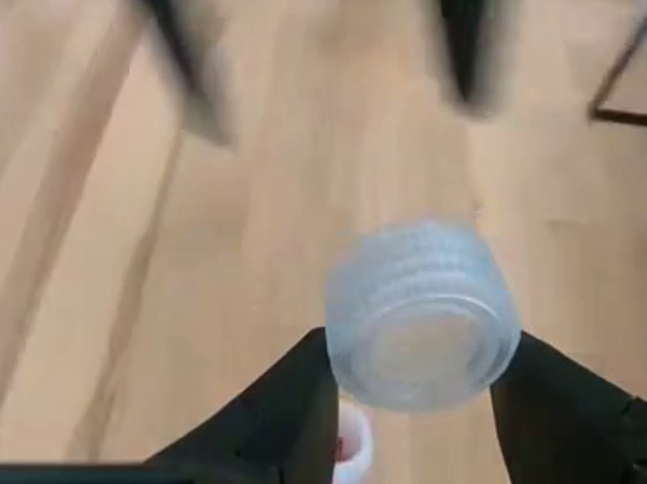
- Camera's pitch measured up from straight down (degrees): 35
